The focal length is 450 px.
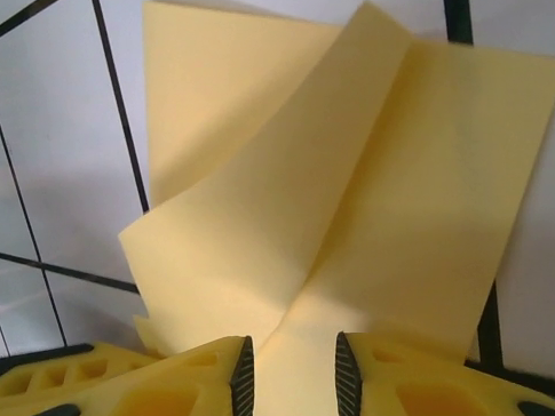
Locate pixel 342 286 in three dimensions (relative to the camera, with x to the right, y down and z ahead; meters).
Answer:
(0.014, 0.017, 0.100)

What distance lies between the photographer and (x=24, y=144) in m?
0.187

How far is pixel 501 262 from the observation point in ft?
0.250

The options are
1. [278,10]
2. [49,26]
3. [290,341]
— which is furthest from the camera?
[49,26]

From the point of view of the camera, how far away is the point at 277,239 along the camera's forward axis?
4.15 inches

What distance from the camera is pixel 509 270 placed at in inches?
2.99

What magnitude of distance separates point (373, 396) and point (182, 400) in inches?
1.15

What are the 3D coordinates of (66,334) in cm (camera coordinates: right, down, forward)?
(-10.0, 6.0, 21.8)

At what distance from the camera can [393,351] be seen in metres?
0.081

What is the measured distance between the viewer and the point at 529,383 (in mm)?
80

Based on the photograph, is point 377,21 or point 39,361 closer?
point 377,21

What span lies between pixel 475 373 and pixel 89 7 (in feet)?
0.441

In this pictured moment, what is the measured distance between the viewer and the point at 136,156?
13.7 cm

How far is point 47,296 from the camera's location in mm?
221

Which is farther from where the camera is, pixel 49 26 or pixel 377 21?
pixel 49 26

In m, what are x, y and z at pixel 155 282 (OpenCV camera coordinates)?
(-0.038, 0.023, 0.143)

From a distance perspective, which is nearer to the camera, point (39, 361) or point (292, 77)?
point (292, 77)

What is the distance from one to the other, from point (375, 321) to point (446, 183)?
0.117 ft

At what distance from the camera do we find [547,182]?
6.8 cm

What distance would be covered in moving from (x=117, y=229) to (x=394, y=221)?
10.5 cm

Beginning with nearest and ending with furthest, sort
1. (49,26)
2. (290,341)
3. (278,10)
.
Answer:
1. (278,10)
2. (290,341)
3. (49,26)
